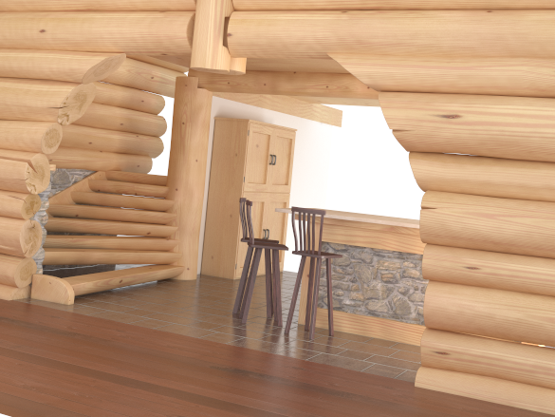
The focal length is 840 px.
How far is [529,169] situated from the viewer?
699cm

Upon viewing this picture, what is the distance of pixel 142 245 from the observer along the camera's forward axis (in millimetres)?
11582

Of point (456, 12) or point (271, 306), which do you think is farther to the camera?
point (271, 306)

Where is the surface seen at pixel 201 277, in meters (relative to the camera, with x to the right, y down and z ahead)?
(-1.12, 1.02, 12.46)

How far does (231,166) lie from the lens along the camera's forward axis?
12.7 metres

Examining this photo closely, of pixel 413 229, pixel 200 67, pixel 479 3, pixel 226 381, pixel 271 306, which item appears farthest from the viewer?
pixel 271 306

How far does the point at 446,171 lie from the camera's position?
723cm

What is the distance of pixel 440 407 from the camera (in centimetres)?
660

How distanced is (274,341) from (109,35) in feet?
11.6

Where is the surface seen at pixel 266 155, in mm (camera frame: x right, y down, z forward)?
(-182, -840, 13277)

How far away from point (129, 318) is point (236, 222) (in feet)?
13.4

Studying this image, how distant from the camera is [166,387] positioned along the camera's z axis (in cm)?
629

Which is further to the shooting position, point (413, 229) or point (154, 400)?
point (413, 229)

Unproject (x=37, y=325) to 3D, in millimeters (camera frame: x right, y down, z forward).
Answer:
(-2283, 1111, 7949)

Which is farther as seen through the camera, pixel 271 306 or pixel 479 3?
pixel 271 306

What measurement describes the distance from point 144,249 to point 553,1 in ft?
21.9

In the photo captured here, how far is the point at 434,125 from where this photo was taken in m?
7.14

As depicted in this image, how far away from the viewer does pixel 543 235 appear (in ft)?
22.3

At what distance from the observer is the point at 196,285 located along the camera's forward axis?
11.6 meters

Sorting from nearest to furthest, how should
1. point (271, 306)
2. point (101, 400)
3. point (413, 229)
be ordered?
point (101, 400), point (413, 229), point (271, 306)

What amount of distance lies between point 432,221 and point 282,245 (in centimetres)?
258

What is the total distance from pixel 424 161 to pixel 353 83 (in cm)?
387

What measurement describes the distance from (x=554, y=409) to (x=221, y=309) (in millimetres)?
4251
